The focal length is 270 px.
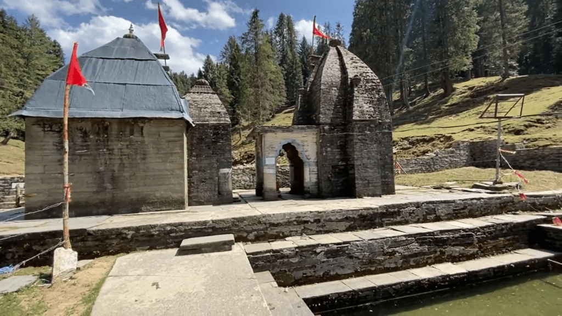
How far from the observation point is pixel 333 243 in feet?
22.2

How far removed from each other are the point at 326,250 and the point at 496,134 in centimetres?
1928

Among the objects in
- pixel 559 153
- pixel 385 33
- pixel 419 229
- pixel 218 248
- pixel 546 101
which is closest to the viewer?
pixel 218 248

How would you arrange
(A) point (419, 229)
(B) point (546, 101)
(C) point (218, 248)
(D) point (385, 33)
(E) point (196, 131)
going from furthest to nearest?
(D) point (385, 33), (B) point (546, 101), (E) point (196, 131), (A) point (419, 229), (C) point (218, 248)

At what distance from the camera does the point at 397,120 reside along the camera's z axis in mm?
30766

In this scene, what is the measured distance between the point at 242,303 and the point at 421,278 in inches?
202

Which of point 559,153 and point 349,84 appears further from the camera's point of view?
point 559,153

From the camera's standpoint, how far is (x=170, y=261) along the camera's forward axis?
5262mm

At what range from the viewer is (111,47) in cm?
989

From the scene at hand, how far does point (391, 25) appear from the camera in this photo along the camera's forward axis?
105ft

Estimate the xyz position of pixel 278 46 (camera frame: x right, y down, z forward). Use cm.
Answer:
(-48, -2162, 5153)

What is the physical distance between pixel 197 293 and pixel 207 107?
767 centimetres

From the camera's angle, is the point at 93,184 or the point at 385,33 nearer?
the point at 93,184

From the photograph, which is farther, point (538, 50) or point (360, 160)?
point (538, 50)

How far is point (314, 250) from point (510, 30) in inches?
1644

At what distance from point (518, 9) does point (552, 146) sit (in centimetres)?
2866

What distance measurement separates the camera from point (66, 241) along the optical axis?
4961 mm

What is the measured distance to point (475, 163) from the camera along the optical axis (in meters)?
18.3

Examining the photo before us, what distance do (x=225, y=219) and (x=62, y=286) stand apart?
3370mm

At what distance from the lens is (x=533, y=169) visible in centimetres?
1591

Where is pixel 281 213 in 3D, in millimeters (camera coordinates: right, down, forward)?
(23, 1542, 7367)

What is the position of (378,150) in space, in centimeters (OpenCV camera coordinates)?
(395, -30, 1080)

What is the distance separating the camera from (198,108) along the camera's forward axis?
33.2ft
